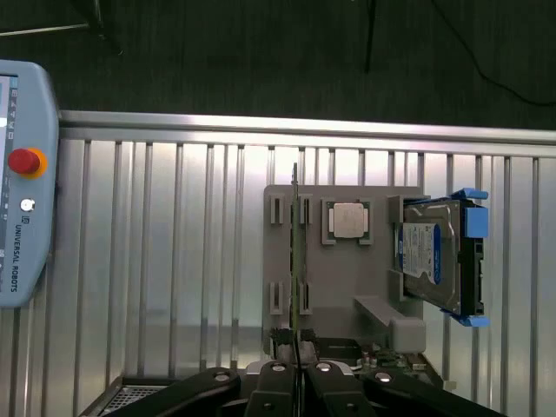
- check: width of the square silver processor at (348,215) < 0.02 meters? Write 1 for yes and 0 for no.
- 0
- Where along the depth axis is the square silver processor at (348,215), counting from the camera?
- Roughly 42.6 centimeters.
